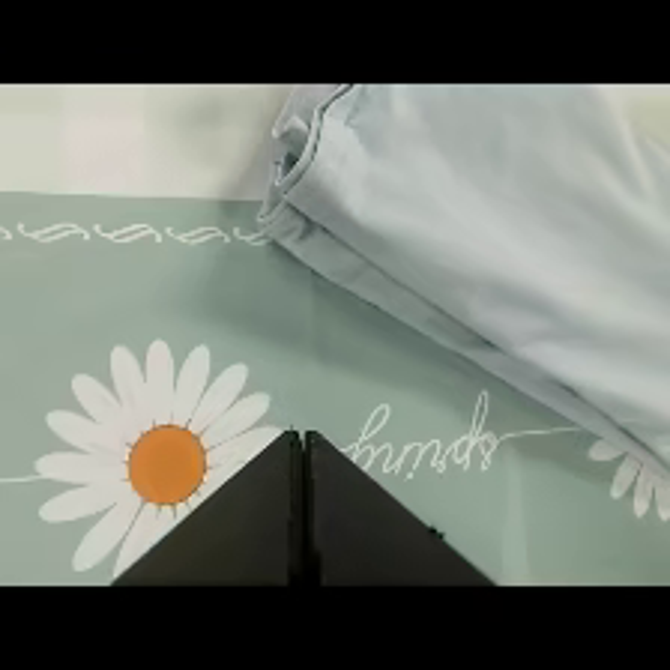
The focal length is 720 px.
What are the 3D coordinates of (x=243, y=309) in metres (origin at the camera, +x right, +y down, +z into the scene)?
(-0.036, -0.019, 0.373)

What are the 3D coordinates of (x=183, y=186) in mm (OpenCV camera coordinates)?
(-66, -83, 371)

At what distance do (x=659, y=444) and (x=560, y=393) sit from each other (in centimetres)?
7.6

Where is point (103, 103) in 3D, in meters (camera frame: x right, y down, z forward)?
(-0.105, -0.123, 0.361)

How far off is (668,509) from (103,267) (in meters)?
0.37

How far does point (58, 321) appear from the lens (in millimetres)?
339

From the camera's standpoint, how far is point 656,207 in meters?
0.48

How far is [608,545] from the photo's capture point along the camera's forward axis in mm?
435

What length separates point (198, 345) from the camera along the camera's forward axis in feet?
1.19

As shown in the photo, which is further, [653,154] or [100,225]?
[653,154]

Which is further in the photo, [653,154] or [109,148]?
[653,154]

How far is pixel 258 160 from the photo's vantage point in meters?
0.39

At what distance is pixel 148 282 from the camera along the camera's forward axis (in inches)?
14.07

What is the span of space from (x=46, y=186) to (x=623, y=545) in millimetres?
387

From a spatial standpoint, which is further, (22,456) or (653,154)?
(653,154)

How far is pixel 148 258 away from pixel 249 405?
9.0 cm

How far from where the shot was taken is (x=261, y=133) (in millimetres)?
389

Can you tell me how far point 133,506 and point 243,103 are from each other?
218 millimetres

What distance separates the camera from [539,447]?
42.6 centimetres

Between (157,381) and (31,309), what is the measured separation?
0.07m

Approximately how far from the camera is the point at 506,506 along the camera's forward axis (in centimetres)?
41.3
